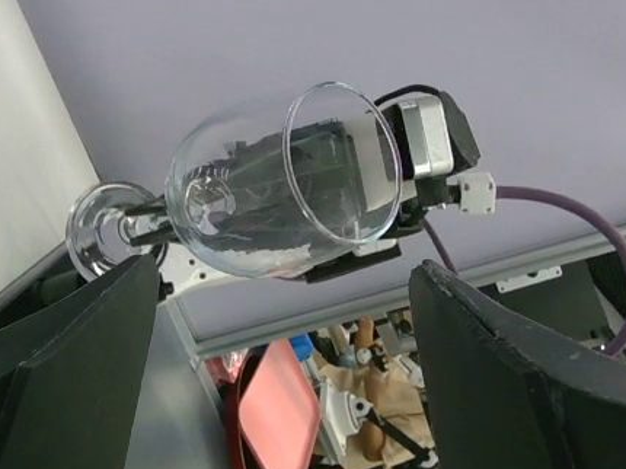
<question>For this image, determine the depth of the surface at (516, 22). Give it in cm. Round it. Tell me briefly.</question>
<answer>About 76 cm from the camera.</answer>
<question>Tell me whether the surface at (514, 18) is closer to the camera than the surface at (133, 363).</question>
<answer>no</answer>
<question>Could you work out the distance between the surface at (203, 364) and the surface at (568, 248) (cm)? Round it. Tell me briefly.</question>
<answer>Approximately 60 cm.</answer>
